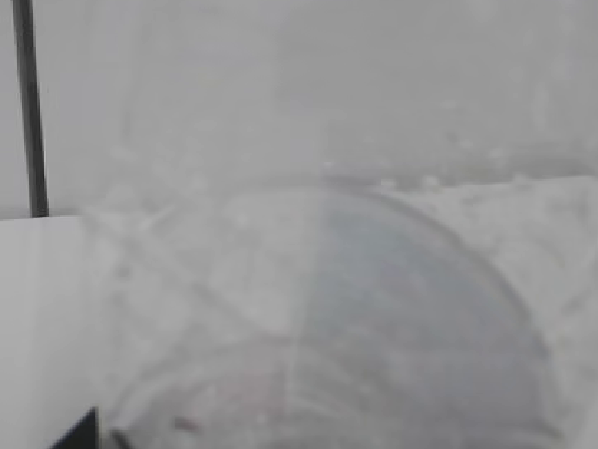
Prompt: What's the depth to the point at column 145, row 158 in cm? Reply in plain English.
Response: About 35.4 centimeters from the camera.

Prompt: What's the depth to the point at column 257, row 56 in cm? Reply in plain English.
Response: About 34.7 centimeters from the camera.

Prompt: What's the depth to the point at column 126, row 169 in cm? Reply in plain English.
Response: About 35.4 centimeters from the camera.

Prompt: What's the depth to the point at column 59, row 257 in cm? Reply in plain English.
Response: About 32.1 centimeters from the camera.

Prompt: What's the depth to the point at column 60, row 418 in cm? Reply in plain English.
Response: About 24.1 centimeters from the camera.

Prompt: What's the depth to the point at column 502, row 382 in cm? Reply in plain English.
Response: About 27.4 centimeters from the camera.

